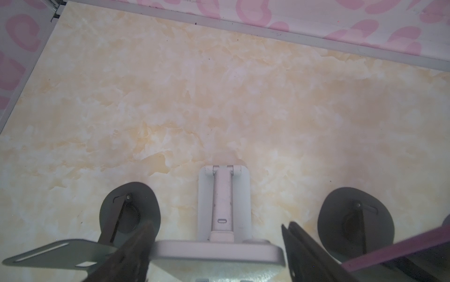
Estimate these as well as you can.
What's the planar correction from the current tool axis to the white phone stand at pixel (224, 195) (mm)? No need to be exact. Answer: right 7, down 37
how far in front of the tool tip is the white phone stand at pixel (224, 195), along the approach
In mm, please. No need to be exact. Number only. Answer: 65
